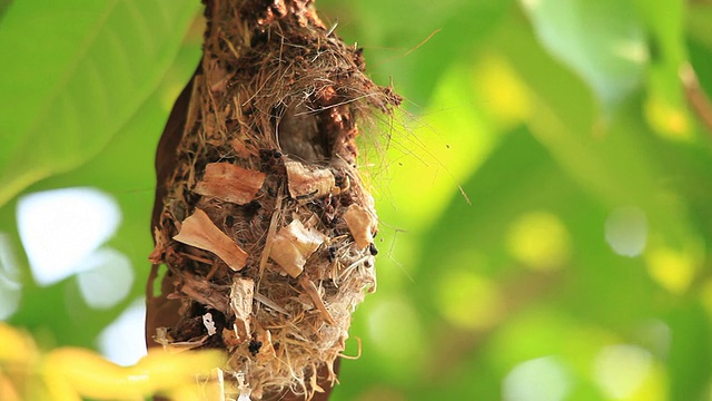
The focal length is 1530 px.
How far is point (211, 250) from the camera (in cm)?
41.1
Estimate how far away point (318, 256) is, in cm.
42.1
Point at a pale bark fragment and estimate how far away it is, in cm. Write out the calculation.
Location: (210, 240)
Endpoints: (184, 221), (244, 262)
Apparent size = sqrt((244 - 184)^2 + (262 - 221)^2) = 73 px
True size ≈ 2.0 cm
Distance from the camera = focal length * true size / apparent size = 1530 * 2.0 / 73 = 41.9 cm
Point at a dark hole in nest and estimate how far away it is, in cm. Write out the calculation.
Location: (302, 134)
Endpoints: (280, 106), (325, 163)
Apparent size = sqrt((325 - 280)^2 + (163 - 106)^2) = 73 px
True size ≈ 2.1 cm
Distance from the camera = focal length * true size / apparent size = 1530 * 2.1 / 73 = 44.0 cm
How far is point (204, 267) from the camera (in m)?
0.42
